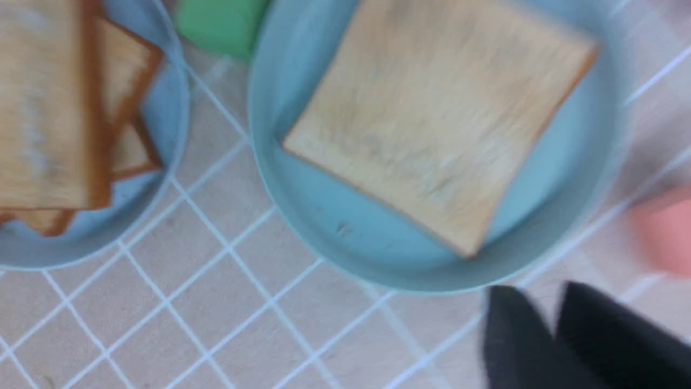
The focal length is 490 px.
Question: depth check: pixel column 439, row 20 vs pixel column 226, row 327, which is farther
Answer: pixel column 226, row 327

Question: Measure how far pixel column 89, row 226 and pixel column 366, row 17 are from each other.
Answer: approx. 19.4cm

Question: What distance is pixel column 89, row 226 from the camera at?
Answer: approx. 28.2cm

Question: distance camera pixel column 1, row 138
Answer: approx. 24.6cm

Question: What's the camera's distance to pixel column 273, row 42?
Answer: approx. 25.5cm

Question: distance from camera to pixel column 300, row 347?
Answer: approx. 27.4cm

